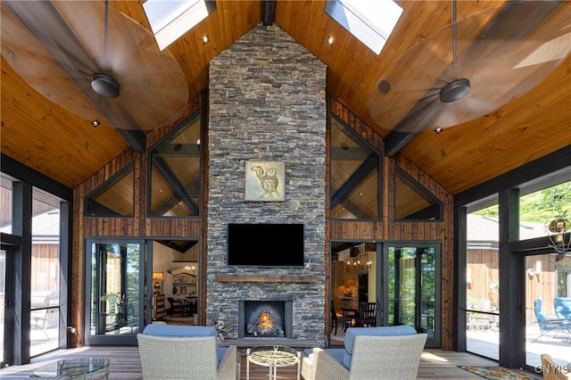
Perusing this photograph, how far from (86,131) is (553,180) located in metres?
6.89

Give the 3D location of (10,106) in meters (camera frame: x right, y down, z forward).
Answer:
(-3.33, -1.01, 6.04)

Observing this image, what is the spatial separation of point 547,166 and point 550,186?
44 cm

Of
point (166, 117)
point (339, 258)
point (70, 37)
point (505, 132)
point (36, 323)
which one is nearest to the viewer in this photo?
point (70, 37)

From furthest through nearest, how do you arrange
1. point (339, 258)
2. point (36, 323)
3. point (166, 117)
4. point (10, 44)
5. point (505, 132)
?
point (339, 258) > point (36, 323) > point (505, 132) > point (166, 117) > point (10, 44)

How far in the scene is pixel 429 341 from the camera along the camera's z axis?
946 centimetres

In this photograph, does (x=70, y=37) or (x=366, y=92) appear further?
(x=366, y=92)

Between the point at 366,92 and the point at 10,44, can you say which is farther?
the point at 366,92

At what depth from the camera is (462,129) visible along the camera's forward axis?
7348 mm

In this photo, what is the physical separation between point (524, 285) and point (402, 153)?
3.32 m

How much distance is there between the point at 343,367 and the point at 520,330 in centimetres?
390

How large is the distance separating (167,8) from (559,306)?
6720 millimetres

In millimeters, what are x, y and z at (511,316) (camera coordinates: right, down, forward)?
(3426, 1912, 7566)

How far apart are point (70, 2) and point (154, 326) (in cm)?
313

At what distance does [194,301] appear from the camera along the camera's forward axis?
16312 millimetres

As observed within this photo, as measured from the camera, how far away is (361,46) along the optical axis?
24.8 ft

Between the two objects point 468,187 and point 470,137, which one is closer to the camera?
point 470,137

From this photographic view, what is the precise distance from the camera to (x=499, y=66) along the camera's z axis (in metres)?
3.66

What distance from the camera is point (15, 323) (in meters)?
7.35

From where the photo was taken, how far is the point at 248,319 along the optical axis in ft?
29.5

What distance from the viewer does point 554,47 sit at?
3453mm

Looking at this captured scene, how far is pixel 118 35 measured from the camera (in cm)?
376

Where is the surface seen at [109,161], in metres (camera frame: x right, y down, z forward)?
(-3.38, -0.54, 9.57)
